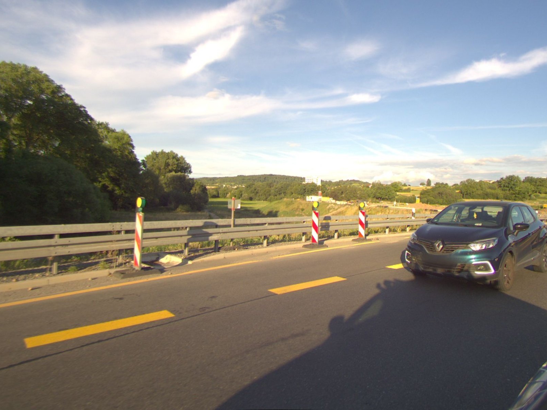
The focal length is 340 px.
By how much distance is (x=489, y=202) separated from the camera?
6983 millimetres

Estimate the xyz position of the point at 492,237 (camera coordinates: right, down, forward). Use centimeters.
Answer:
(377, 54, 579)

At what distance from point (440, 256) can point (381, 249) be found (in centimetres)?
441

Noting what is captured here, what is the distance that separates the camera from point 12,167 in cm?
4949

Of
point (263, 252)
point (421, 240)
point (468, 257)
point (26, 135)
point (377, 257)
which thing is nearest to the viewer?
point (468, 257)

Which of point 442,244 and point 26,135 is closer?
point 442,244

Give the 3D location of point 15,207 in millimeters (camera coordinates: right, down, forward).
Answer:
(-37064, 318, 49515)

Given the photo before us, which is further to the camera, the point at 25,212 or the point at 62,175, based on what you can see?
the point at 62,175

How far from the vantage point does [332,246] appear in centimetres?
1123

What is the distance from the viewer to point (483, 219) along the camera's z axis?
783cm

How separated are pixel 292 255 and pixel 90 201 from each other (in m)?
56.5

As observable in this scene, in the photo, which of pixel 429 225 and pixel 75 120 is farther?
pixel 75 120

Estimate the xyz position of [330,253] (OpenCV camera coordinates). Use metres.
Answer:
(1.66, 1.34, 9.82)

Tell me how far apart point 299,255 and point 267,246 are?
1371 mm

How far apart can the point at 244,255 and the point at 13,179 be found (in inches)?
2077

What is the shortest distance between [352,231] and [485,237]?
10.8m

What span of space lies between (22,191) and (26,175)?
8.44 feet

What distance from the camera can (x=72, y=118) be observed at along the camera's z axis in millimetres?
74680

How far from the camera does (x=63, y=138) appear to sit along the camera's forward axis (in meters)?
74.4

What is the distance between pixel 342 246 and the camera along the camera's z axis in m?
11.4

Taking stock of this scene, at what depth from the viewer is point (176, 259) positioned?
337 inches

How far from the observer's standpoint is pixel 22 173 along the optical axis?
4969 cm

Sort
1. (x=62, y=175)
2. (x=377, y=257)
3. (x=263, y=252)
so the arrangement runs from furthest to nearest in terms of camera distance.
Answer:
(x=62, y=175)
(x=263, y=252)
(x=377, y=257)
